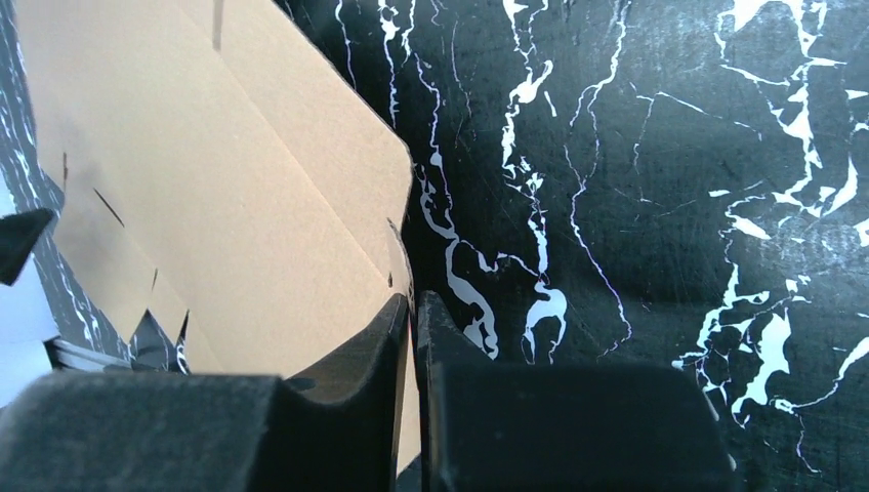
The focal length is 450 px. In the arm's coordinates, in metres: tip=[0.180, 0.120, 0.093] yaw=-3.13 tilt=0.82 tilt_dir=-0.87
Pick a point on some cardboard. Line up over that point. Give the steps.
Cardboard: at (221, 158)
Going straight down, the gripper lands at: (514, 248)
Gap right in the image ~ -0.218 m
Gap up in the image ~ 0.037 m
Image right, in the arm's axes = (cos(yaw), sin(yaw)) = (cos(-3.13), sin(-3.13)) = (-1.000, -0.012)
Image up, in the arm's axes = (-sin(yaw), cos(yaw)) = (0.012, -1.000)
Move = gap right * image right + gap up * image up = -0.218 * (-1.000, -0.012) + 0.037 * (0.012, -1.000) = (0.218, -0.034) m
Target = tip + move = (0.180, 0.120) + (0.218, -0.034) = (0.398, 0.086) m
Distance to move = sqrt(0.218**2 + (-0.034)**2) = 0.221 m
Lined up before moving (within 0.02 m)? 0.221 >= 0.02, so no
